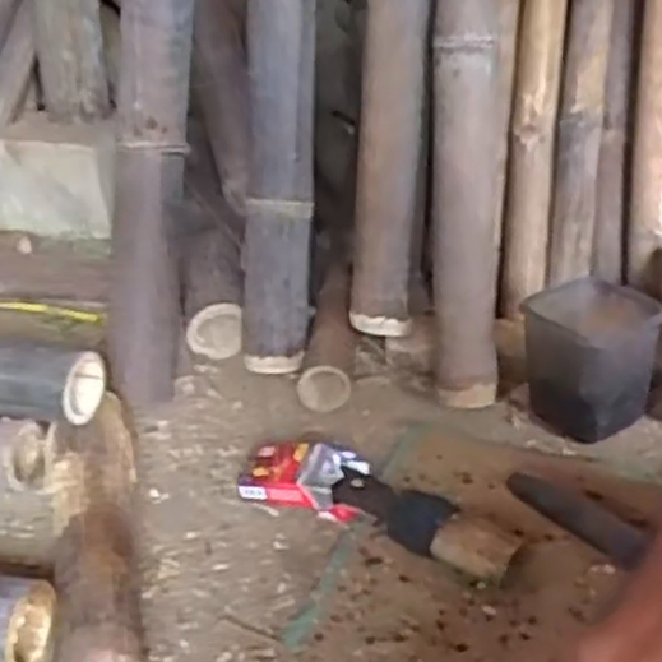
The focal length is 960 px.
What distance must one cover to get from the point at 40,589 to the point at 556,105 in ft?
2.561

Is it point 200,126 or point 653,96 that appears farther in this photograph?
point 200,126

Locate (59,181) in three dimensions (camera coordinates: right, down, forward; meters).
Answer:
(-0.386, -0.213, 1.369)

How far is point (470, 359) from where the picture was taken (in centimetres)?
95.7

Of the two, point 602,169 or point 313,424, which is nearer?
point 313,424

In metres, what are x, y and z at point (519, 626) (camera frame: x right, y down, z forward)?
(0.139, 0.216, 0.719)

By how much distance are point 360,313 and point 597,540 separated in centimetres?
34.5

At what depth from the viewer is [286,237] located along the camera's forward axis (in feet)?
3.298

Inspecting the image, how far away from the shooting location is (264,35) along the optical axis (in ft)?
3.081

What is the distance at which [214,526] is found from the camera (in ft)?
2.750

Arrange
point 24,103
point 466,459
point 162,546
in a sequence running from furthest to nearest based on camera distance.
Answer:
point 24,103
point 466,459
point 162,546

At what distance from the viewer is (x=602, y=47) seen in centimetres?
113.8

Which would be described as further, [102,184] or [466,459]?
[102,184]

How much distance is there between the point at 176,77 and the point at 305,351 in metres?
0.313

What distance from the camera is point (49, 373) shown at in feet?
2.709

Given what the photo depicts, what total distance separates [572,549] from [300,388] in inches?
12.78

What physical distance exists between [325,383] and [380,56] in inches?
12.95

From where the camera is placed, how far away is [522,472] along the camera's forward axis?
2.894 ft

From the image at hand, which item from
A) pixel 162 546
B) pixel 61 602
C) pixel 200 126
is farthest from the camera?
pixel 200 126

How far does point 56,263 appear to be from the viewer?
125.3 centimetres

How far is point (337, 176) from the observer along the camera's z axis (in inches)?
51.53

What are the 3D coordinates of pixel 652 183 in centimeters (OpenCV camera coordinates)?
(38.1, -17.5, 112.5)

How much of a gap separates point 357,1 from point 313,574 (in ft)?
2.588
